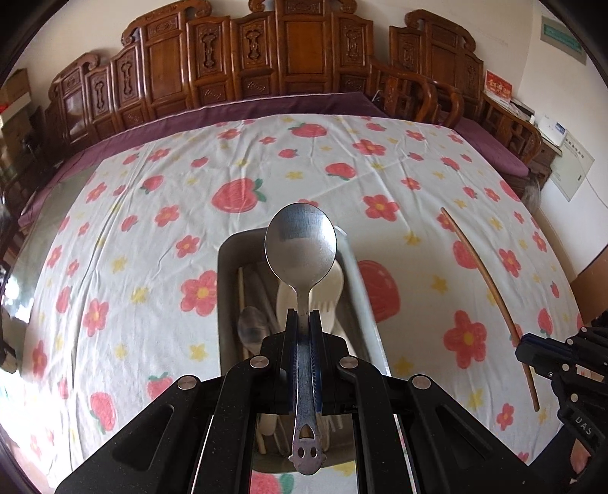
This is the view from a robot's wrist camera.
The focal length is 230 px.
Is the distance from the camera to the metal spoon at <300, 243> smaller than the distance from the camera to the surface at <449, 110>? Yes or no? Yes.
What's nearer the camera in this picture, the surface at <322, 117> or the surface at <112, 274>? surface at <112, 274>
The surface at <470, 91> vs the surface at <149, 315>, which is nearer the lens? surface at <149, 315>
Please determine how far apart the metal spoon at <300, 243> and the surface at <175, 309> are. In millimeters, please. Number only. 177
Depth reading at the surface at <141, 226>? In millimeters, please. Number only. 295
